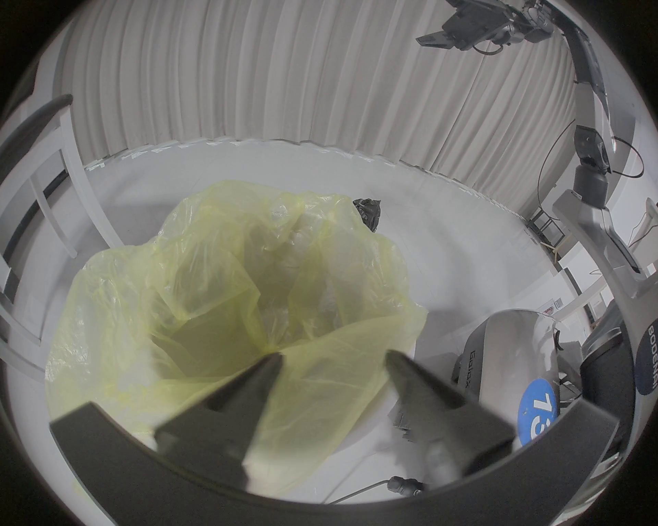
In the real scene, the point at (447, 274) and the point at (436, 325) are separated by 8.7 inches, point to point.
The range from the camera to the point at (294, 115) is 35.5 inches.
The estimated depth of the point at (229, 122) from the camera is 34.0 inches.
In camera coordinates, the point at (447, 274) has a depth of 22.0 inches.
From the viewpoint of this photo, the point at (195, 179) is 23.9 inches away.
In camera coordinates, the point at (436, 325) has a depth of 16.9 inches.
